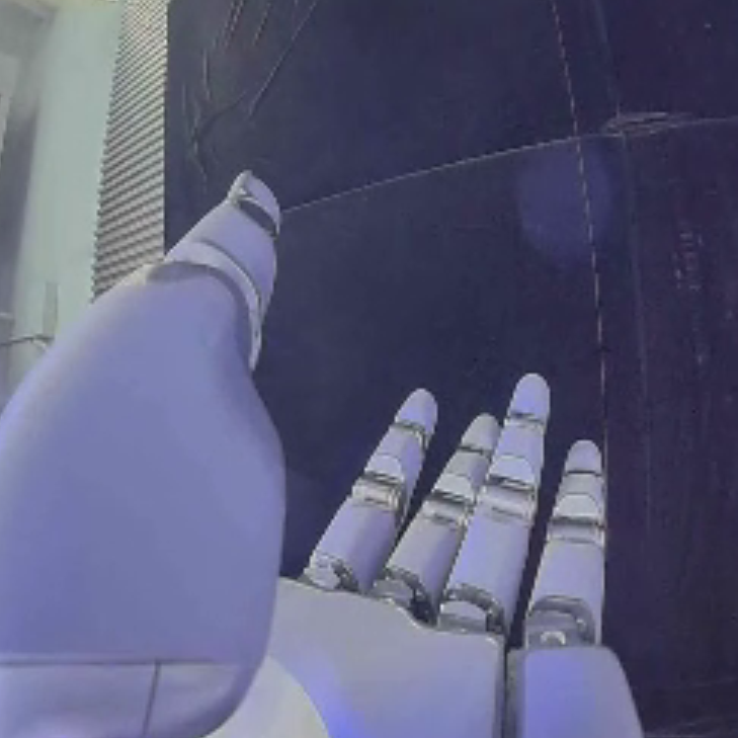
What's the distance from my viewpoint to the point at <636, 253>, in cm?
56.1 centimeters.
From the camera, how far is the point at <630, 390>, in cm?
56.2 centimeters.
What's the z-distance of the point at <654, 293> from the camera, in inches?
21.6 inches.
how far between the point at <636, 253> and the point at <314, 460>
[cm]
63.1 centimeters.
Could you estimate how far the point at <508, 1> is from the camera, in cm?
62.3 centimeters.
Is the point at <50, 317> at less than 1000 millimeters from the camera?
Nope.
